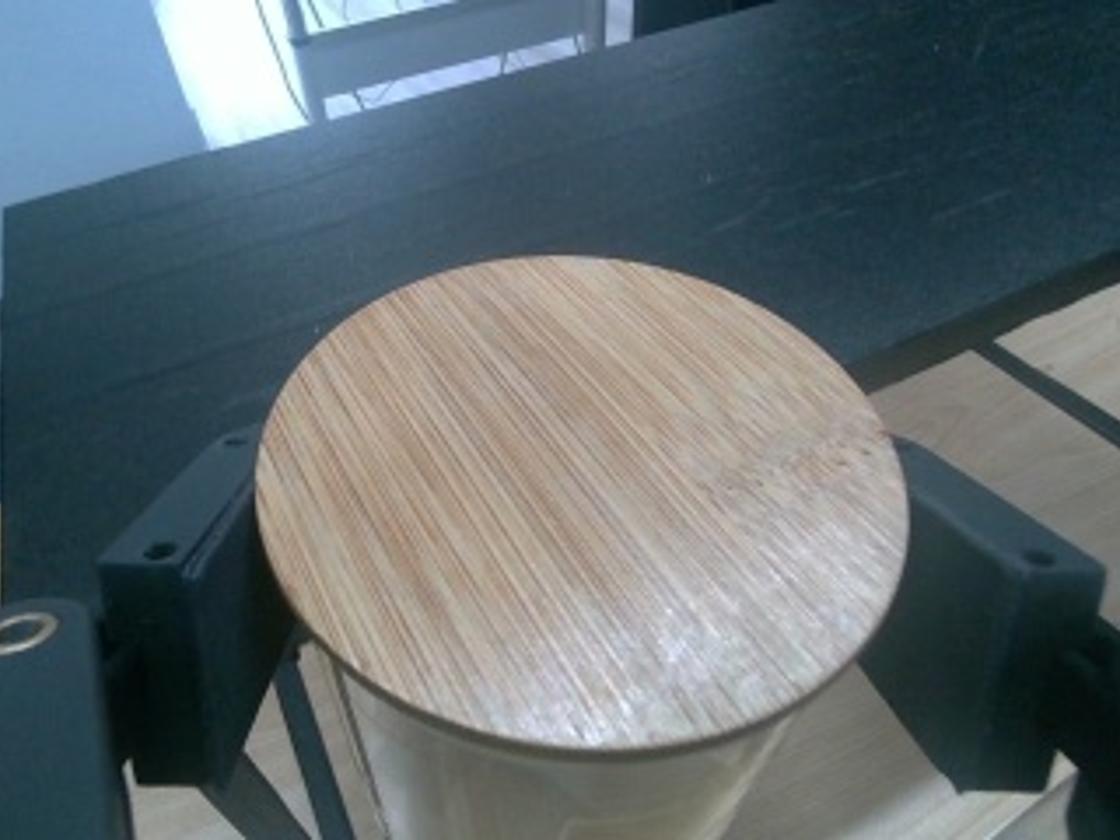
Operator: distance from camera to the round bamboo lid? No need to be exact.
Robot: The round bamboo lid lies at roughly 65 mm from the camera.
Operator: Determine whether the round bamboo lid is wider than 40 mm.
Robot: Yep
